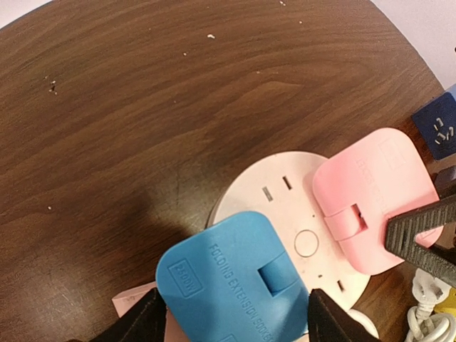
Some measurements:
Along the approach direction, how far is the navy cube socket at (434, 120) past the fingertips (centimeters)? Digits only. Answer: 13.2
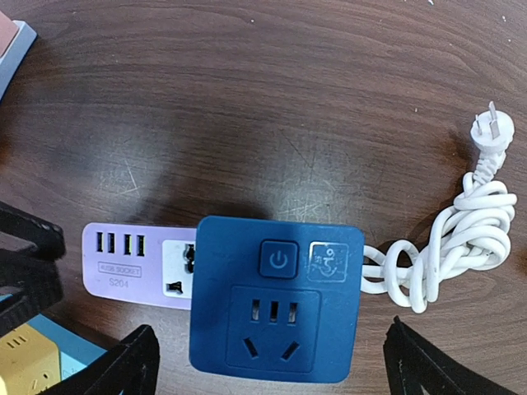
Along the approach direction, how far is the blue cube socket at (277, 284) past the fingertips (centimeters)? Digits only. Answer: 0.9
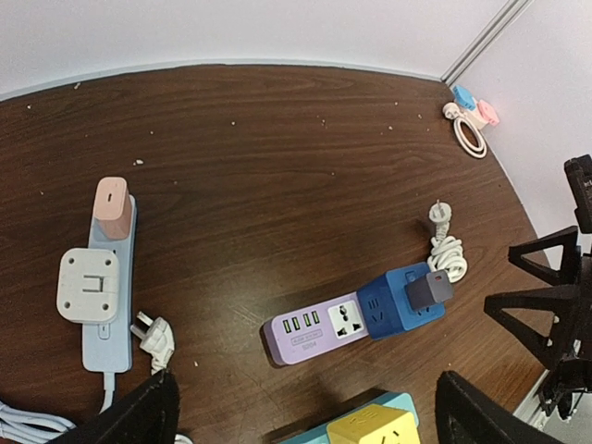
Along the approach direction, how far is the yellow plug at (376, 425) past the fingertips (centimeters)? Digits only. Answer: 7.3
